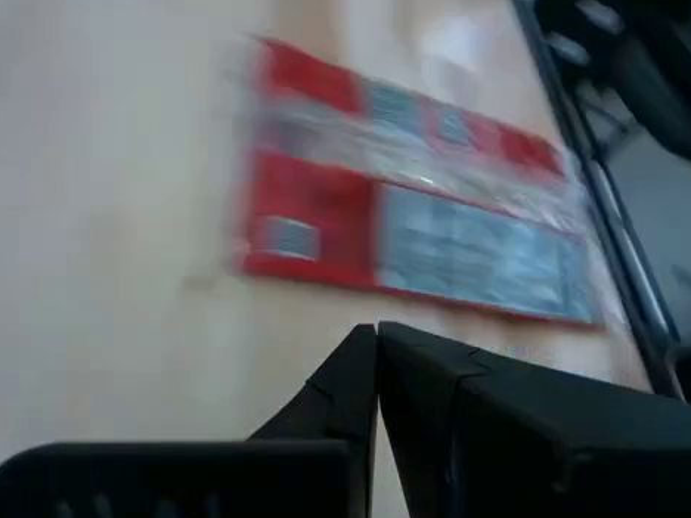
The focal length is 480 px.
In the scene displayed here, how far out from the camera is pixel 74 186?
5.71 inches

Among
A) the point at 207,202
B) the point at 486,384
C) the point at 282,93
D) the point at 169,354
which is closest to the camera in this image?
the point at 486,384

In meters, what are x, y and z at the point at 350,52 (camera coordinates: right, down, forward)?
(0.002, -0.106, 0.246)

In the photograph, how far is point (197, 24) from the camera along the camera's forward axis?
0.676 feet

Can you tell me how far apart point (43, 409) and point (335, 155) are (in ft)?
0.456

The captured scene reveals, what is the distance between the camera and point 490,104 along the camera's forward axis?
281 mm

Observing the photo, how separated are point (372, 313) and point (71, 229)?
101mm

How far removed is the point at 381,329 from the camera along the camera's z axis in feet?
0.341

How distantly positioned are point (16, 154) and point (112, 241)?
0.132 feet

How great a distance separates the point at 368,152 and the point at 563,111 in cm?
17.3

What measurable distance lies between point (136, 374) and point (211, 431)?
2.6 cm

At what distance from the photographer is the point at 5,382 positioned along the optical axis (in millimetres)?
112

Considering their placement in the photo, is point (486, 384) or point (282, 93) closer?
point (486, 384)

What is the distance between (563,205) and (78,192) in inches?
9.03

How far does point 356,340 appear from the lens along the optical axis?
0.316 ft

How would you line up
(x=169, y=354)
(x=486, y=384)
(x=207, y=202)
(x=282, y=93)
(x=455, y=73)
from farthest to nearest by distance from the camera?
(x=455, y=73)
(x=282, y=93)
(x=207, y=202)
(x=169, y=354)
(x=486, y=384)

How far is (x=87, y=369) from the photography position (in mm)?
122

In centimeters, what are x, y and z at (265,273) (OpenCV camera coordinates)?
(-2.7, 0.5, 16.0)

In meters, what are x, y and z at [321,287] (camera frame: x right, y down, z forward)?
(-0.009, 0.010, 0.167)

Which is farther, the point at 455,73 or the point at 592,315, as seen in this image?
the point at 455,73

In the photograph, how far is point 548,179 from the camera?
0.265 metres

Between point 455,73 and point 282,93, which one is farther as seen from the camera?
point 455,73

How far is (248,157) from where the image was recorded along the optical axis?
0.182 metres
